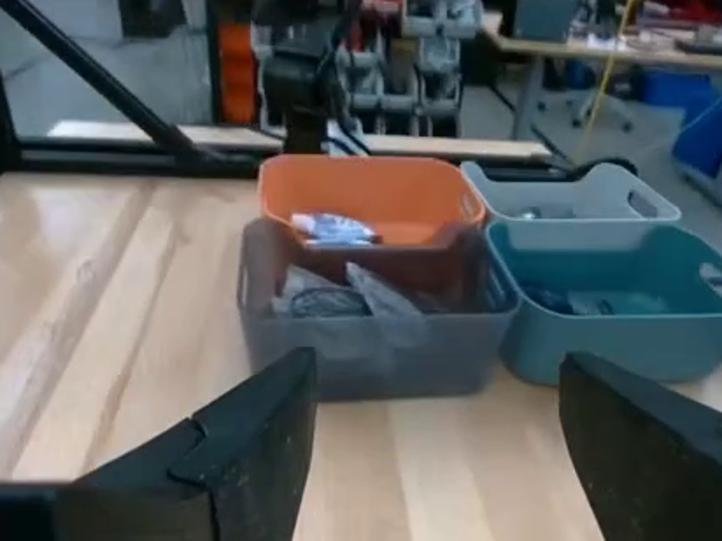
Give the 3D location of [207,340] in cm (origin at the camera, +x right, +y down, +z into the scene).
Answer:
(-12.2, 5.6, 45.6)

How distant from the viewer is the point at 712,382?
0.447 meters

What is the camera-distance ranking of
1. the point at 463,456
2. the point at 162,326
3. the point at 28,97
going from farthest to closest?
the point at 28,97 > the point at 162,326 > the point at 463,456

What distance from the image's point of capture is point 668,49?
2226 millimetres

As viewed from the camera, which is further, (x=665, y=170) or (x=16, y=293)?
(x=665, y=170)

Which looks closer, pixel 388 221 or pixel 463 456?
pixel 463 456

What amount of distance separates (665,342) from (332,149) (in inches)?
18.10

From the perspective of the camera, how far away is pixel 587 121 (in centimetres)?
353.2

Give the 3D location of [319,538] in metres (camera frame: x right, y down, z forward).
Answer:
(-0.023, 0.152, 0.320)

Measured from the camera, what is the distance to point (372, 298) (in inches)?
17.12

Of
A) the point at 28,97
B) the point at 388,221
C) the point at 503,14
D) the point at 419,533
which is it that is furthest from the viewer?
the point at 28,97

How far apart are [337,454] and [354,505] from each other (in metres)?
0.039

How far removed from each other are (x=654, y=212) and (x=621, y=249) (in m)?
0.074

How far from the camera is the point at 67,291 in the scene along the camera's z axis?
498 mm

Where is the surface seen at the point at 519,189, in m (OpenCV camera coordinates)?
(0.176, -0.089, 0.622)

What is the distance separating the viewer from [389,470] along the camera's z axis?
36.2cm

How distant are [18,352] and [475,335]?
33.8cm

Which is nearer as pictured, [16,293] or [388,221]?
[16,293]

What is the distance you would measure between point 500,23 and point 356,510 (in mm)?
2157

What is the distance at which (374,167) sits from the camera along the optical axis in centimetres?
59.8

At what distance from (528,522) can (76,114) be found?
10.065 feet

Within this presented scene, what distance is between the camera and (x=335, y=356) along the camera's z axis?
37.8 centimetres

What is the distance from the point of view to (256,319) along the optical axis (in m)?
0.358
